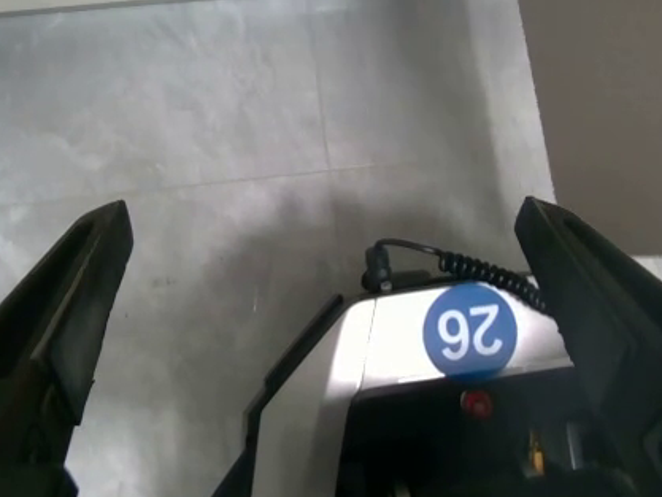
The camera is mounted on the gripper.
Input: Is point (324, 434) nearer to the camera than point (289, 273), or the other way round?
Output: point (324, 434)
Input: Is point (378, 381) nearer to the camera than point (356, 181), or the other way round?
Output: point (378, 381)
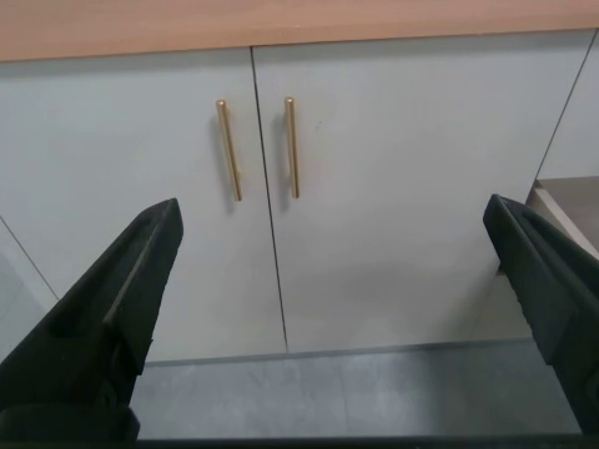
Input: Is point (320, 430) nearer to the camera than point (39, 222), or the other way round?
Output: point (39, 222)
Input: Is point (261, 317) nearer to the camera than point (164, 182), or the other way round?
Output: point (164, 182)
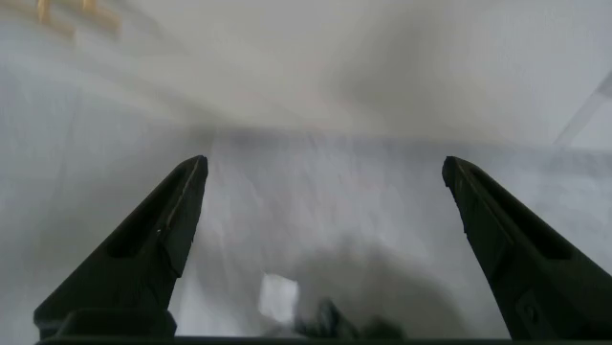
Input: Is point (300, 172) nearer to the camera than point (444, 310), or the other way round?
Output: point (444, 310)
